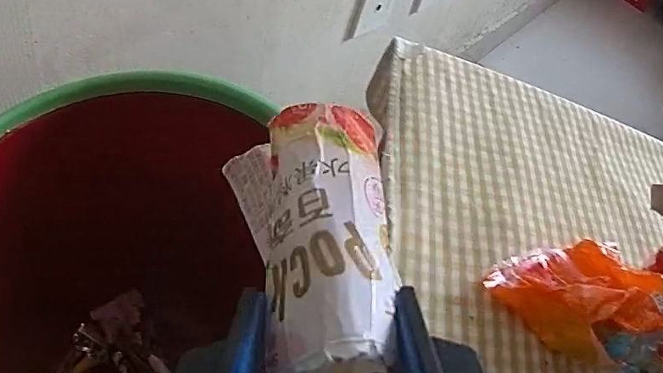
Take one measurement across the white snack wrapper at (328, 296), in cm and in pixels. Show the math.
Actual span ≈ 3.0 cm
Opposite edges: (271, 305), (399, 286)
Apparent span = √((399 - 271)² + (305 - 286)²) = 129 px
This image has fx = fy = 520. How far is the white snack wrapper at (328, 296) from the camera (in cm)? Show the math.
Distance = focal length × actual span / apparent span = 520 × 3.0 / 129 = 12.1 cm
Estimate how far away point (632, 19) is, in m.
1.946
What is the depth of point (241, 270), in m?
0.395
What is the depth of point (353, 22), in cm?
68.6
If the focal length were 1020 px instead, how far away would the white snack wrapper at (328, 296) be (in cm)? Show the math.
Distance = focal length × actual span / apparent span = 1020 × 3.0 / 129 = 23.7 cm
